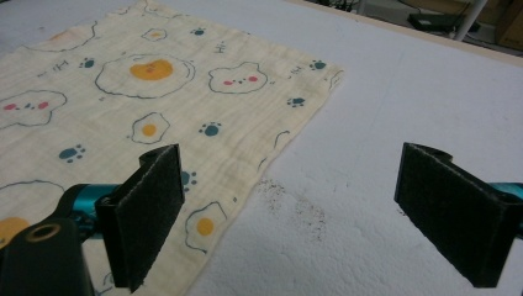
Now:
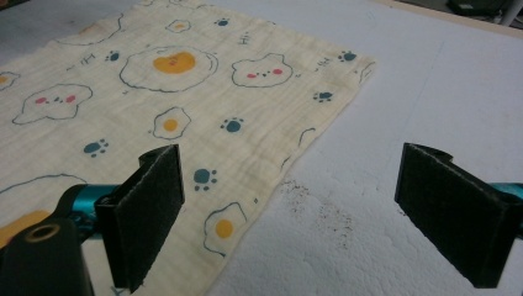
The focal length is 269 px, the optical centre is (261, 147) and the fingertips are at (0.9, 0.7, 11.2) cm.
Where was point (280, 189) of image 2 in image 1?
[258, 188]
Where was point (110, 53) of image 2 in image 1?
[84, 60]
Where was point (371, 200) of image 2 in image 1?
[342, 196]
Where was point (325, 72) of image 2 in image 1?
[298, 79]
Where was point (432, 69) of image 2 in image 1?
[394, 77]
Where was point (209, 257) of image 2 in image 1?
[191, 254]
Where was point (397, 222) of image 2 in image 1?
[366, 215]
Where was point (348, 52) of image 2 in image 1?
[318, 61]
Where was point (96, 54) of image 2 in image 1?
[70, 61]
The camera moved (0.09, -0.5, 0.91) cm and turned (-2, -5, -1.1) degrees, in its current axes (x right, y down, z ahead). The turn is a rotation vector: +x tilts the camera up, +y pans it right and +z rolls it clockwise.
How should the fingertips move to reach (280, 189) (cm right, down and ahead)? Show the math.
In image 1: (258, 188)
Lens distortion: small
Without the rotation = (258, 188) rotated by (2, 5, 1.1) degrees = (281, 179)
Shift in y = 179 - 189 = -10 px
Pixels from centre = 179 - 147 = 32 px
Depth = (focal length * move down - pixels from centre * move ahead) / shift = (269 * (-0.5) - 32 * 0.91) / (-10) = (-134.5 - 29.12) / (-10) = -163.62 / (-10) = 16.4 cm
Right of the camera = (x - centre x) * depth / focal length = (280 - 261) * 16.4 / 269 = 1.2 cm
Down from the camera = (y - centre y) * depth / focal length = (189 - 147) * 16.4 / 269 = 2.6 cm
Offset = (right, down, depth) - fingertips = (1.2, 2.6, 16.4) - (0.9, 0.7, 11.2) = (0.3, 1.9, 5.2) cm
Is that point where the fingertips would close? no
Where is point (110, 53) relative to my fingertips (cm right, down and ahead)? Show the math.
In image 1: (84, 60)
Lens distortion: small
Without the rotation = (84, 60) rotated by (2, 5, 1.1) degrees = (116, 51)
Shift in x = 116 - 110 = 6 px, too small to triangulate
Depth by eye: about 26.4 cm
Right of the camera = (x - centre x) * depth / focal length = (110 - 261) * 26.4 / 269 = -14.8 cm
Down from the camera = (y - centre y) * depth / focal length = (53 - 147) * 26.4 / 269 = -9.2 cm
Offset = (right, down, depth) - fingertips = (-14.8, -9.2, 26.4) - (0.9, 0.7, 11.2) = (-15.7, -9.9, 15.2) cm
Is that point where the fingertips would close? no
